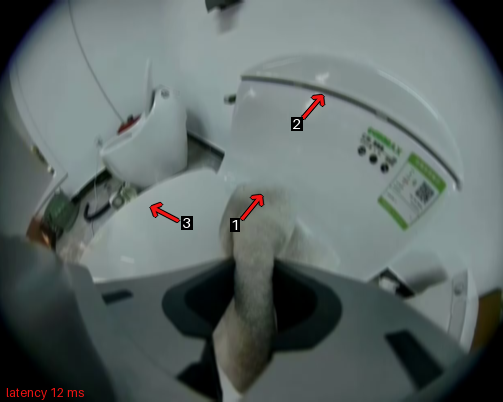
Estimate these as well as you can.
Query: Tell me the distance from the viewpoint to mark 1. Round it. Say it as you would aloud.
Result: four inches
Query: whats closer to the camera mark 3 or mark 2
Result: mark 2
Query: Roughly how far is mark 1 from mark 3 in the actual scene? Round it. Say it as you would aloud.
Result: eight inches
